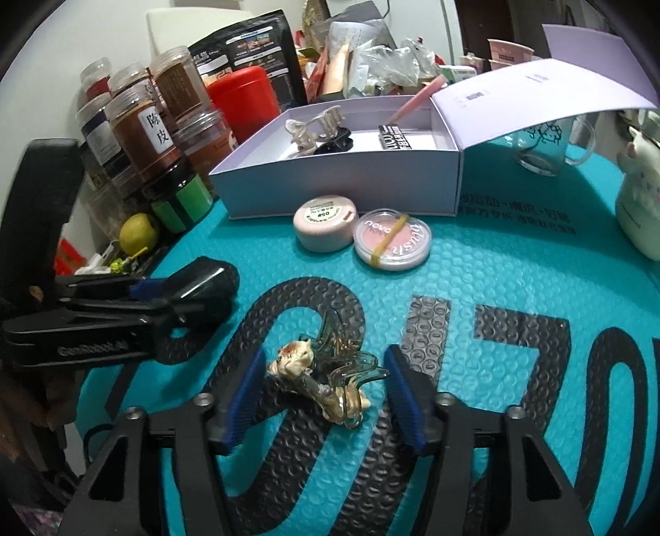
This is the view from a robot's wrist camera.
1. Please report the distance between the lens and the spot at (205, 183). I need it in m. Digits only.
0.287
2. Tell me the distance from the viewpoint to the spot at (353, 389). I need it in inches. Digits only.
3.9
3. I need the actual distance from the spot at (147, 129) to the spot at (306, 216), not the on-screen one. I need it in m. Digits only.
0.219
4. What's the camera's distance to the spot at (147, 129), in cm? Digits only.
19.4
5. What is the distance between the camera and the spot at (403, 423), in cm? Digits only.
7.8
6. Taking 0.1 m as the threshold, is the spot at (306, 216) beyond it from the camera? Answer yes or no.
yes
